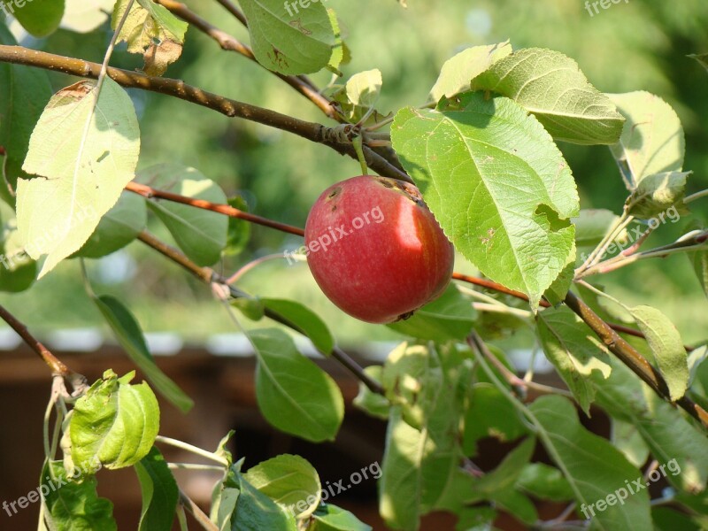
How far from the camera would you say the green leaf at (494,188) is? 439 mm
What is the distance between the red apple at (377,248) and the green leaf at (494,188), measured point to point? 64 mm
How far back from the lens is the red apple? 483 mm
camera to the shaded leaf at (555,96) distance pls 463 mm
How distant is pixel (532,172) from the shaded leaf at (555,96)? 39 mm
